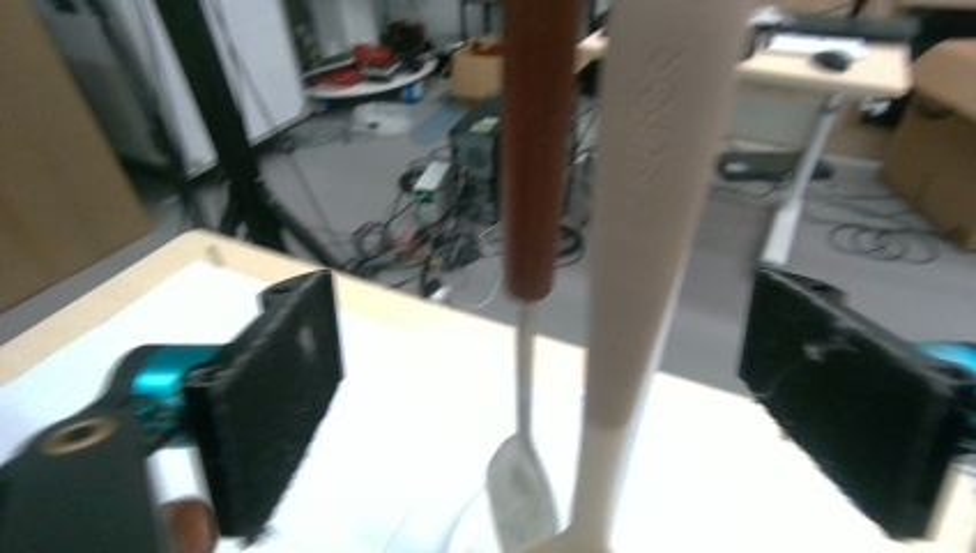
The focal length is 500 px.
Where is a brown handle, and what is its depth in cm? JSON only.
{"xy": [532, 178], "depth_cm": 12.8}
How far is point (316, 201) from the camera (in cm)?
203.7
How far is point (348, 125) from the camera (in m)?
2.608
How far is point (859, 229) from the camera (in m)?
1.746
